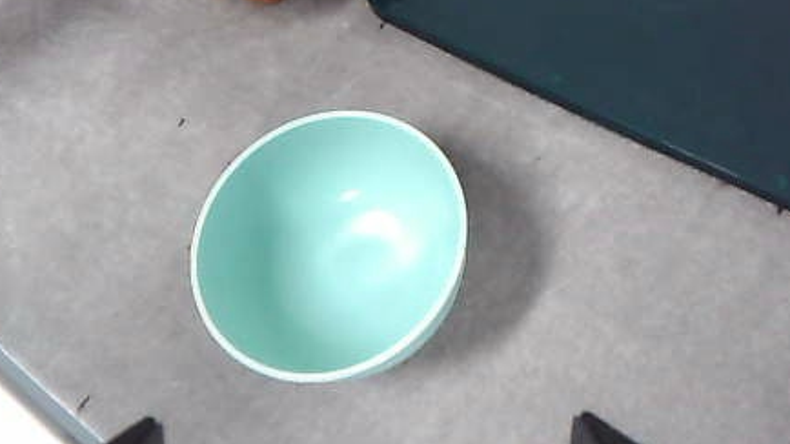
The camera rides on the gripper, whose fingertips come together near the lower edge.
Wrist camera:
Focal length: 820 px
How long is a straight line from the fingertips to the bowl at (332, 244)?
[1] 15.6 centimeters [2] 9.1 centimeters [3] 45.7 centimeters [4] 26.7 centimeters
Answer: [4]
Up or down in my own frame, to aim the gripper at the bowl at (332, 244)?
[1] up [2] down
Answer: [2]
